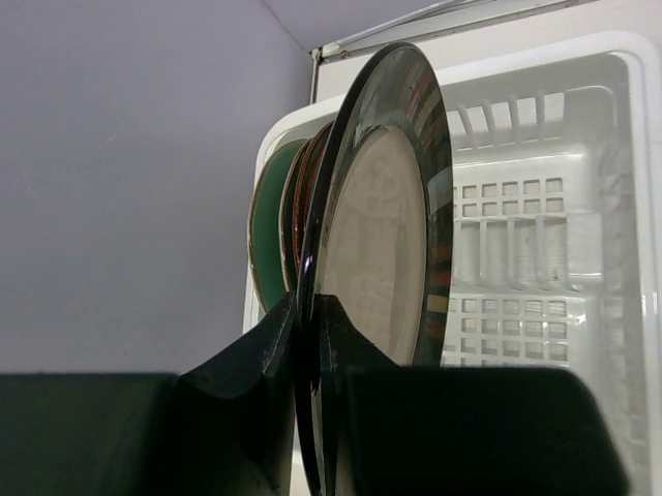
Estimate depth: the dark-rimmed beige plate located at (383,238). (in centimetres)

Estimated at 21.8 centimetres.

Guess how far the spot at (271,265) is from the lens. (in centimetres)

I'd estimate 30.3 centimetres.

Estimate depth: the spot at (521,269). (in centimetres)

39.4 centimetres, roughly.

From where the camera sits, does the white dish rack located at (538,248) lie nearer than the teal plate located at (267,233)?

no

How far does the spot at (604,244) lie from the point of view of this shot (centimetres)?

The camera is 31.4 centimetres from the spot at (604,244).

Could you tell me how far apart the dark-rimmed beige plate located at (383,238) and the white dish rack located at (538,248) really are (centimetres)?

The distance is about 24.8 centimetres.

